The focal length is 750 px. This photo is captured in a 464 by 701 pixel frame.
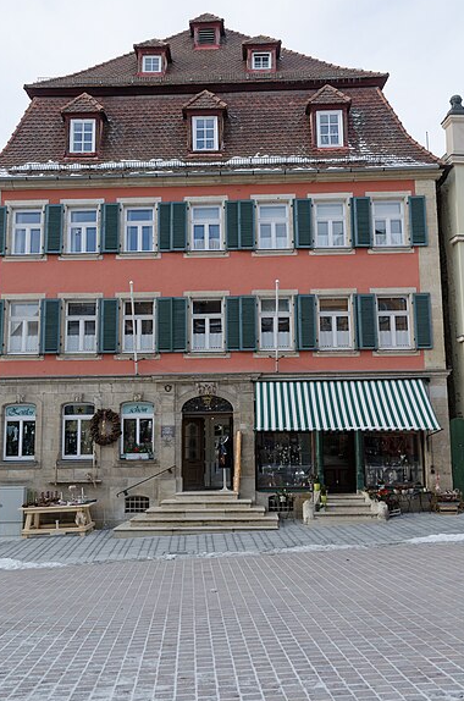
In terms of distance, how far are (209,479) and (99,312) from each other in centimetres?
600

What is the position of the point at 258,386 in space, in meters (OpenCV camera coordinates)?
(0.76, 1.04, 21.65)

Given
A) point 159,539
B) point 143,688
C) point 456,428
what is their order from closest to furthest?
point 143,688, point 159,539, point 456,428

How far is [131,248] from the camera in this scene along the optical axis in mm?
22598

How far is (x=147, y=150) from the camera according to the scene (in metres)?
23.3

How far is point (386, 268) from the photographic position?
22.3 m

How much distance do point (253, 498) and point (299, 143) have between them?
1097cm

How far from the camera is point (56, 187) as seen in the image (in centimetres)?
2256

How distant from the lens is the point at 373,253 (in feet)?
73.0

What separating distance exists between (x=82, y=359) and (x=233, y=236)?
5791 millimetres

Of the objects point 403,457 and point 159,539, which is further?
point 403,457

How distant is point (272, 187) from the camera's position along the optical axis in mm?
22582

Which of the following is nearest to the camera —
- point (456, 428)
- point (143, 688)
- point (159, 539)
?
point (143, 688)

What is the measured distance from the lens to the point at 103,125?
77.3ft

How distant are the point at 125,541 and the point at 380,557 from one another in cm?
659

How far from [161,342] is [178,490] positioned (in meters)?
4.26

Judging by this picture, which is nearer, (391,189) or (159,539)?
(159,539)

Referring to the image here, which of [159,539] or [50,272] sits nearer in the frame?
[159,539]

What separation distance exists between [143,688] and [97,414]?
590 inches

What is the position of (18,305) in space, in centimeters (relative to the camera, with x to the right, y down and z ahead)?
(-642, -134, 2247)

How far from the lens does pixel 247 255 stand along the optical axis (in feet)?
73.3

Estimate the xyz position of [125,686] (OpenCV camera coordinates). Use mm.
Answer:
(-989, 3111, 7015)

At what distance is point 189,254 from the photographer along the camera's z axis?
22.4 m
